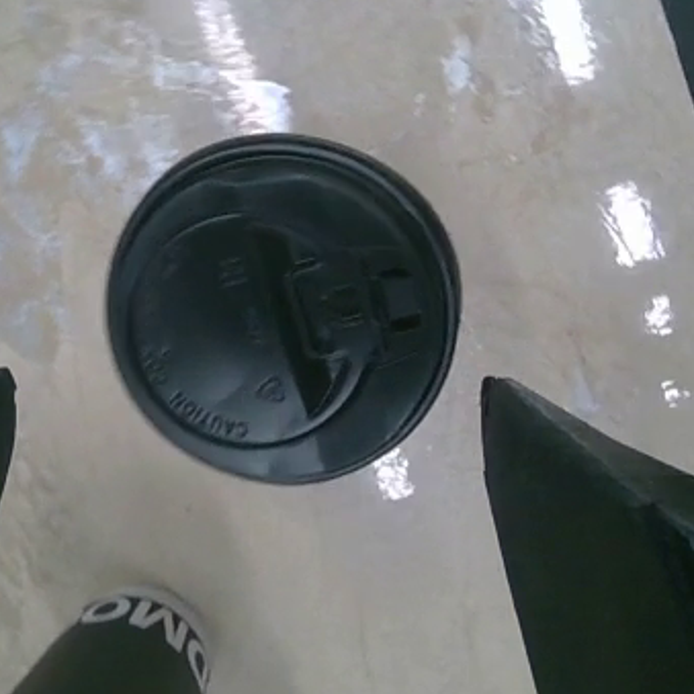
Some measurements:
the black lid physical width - 8cm
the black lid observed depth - 19cm
